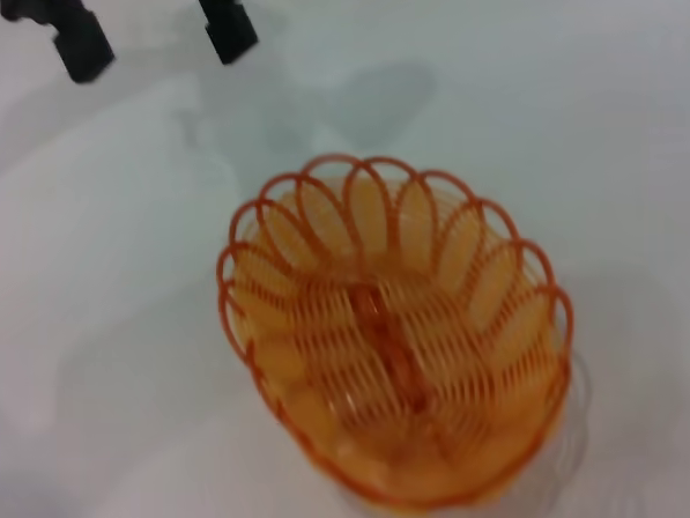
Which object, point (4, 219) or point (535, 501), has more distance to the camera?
point (4, 219)

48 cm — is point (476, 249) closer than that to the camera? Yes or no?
yes

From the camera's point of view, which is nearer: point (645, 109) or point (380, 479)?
point (380, 479)

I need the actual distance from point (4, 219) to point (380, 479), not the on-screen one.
about 28.5 cm

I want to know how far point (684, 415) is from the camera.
about 30.6 cm

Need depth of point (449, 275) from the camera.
about 32.9 cm

